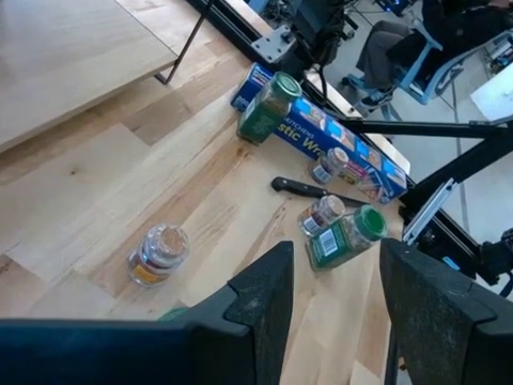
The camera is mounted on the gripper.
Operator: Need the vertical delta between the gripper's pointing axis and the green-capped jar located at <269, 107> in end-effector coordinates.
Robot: 0.007 m up
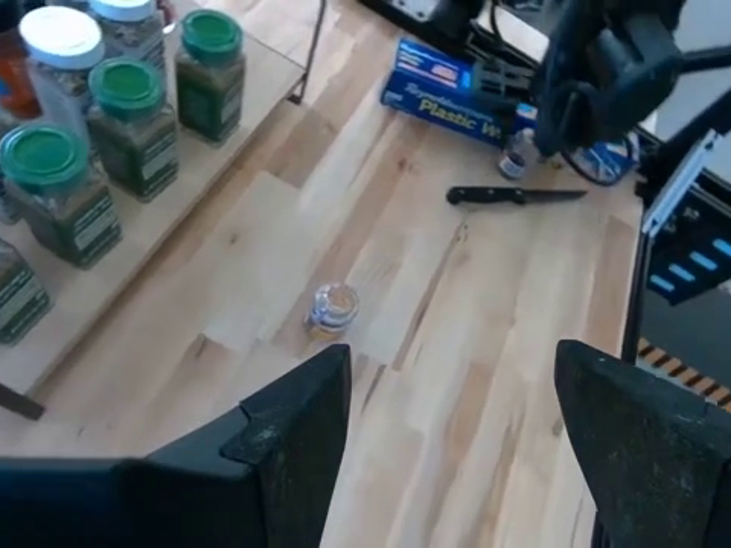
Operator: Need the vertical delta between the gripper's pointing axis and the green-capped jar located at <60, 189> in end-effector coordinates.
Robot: 0.006 m up
